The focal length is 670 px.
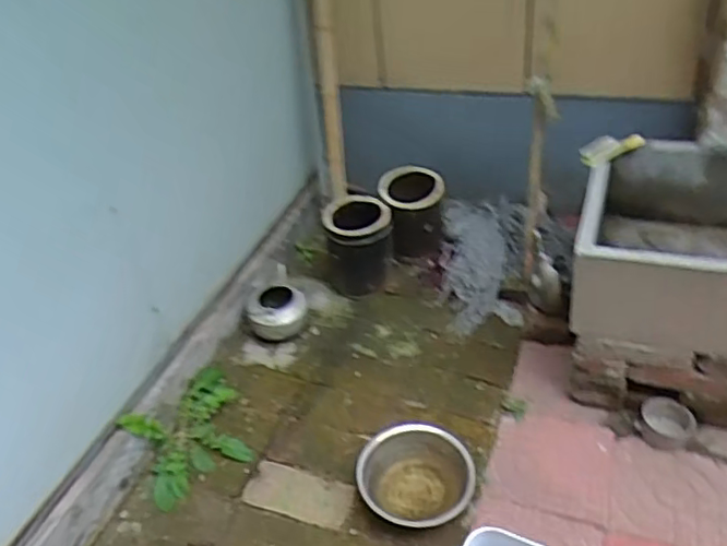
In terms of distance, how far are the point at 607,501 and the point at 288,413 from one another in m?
0.73

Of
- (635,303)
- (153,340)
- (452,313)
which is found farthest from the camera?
(452,313)

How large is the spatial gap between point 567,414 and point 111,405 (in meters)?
1.02

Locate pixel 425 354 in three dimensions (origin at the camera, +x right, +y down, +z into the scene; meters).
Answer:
(0.158, 0.209, 1.730)

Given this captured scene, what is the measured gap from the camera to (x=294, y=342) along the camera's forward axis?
1790mm

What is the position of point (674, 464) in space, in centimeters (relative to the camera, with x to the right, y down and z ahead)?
(66.6, 41.1, 144.6)

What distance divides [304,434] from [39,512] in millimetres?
564

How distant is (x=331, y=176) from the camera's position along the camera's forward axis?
211.3 cm

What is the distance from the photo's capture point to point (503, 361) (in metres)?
1.73

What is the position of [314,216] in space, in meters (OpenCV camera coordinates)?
(-0.153, -0.177, 2.118)

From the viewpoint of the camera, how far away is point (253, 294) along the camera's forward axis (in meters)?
1.79

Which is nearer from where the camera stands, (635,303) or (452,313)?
(635,303)

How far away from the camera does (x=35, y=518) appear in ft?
4.18

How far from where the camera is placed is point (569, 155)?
1.81 metres

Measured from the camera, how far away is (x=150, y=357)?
4.990 feet

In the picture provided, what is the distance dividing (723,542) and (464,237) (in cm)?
98.6

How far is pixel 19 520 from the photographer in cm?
124.9

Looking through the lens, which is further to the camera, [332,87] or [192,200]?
[192,200]

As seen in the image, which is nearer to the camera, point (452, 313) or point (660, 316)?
point (660, 316)

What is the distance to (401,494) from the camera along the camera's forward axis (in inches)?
55.67

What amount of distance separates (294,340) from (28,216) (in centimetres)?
116.2

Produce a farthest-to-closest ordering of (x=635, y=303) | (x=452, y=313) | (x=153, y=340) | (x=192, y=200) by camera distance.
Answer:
(x=192, y=200) > (x=452, y=313) > (x=153, y=340) > (x=635, y=303)

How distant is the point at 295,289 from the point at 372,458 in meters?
0.55
